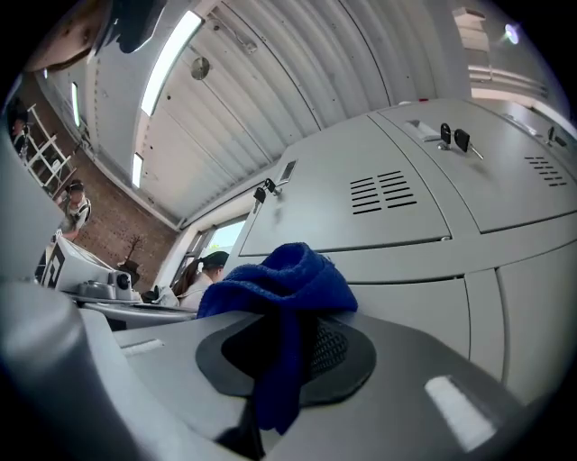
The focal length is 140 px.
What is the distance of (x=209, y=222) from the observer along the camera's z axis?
280.0cm

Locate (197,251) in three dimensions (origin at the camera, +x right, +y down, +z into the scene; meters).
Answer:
(-1.975, 0.437, 2.666)

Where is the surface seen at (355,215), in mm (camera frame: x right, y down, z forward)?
(71, -17, 134)

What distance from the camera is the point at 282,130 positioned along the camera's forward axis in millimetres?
1307

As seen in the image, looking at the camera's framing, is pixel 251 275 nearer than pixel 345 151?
Yes

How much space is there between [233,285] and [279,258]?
1.55 inches

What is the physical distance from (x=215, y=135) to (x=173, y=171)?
1417mm

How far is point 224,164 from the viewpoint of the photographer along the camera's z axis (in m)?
1.82

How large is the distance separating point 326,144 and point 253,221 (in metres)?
0.25

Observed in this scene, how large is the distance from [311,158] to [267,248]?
0.753ft

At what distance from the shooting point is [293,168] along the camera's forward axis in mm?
297

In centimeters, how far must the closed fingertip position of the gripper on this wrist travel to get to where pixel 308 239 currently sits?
6.9

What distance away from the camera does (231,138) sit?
1468 mm

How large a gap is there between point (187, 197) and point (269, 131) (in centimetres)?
249.8

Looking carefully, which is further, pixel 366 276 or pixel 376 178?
pixel 376 178

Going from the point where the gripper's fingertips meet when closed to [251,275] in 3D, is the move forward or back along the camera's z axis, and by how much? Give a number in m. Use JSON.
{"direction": "back", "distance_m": 0.020}

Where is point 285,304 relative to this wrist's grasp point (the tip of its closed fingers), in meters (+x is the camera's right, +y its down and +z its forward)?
(0.005, -0.011, -0.033)

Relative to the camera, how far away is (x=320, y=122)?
1155 millimetres

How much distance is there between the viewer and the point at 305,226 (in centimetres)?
16.8

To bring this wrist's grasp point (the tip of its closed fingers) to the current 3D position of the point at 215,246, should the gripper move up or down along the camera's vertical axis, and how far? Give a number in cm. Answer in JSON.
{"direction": "down", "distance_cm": 20.9}

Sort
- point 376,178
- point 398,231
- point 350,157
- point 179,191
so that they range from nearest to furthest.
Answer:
point 398,231, point 376,178, point 350,157, point 179,191

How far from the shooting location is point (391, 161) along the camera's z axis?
0.477 ft

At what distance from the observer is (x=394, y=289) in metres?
0.08

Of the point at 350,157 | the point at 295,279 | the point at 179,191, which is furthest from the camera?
the point at 179,191

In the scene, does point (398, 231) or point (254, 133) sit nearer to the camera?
point (398, 231)

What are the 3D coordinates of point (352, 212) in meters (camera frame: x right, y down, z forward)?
(0.070, -0.020, 0.138)

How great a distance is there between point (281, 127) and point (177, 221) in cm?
419.4
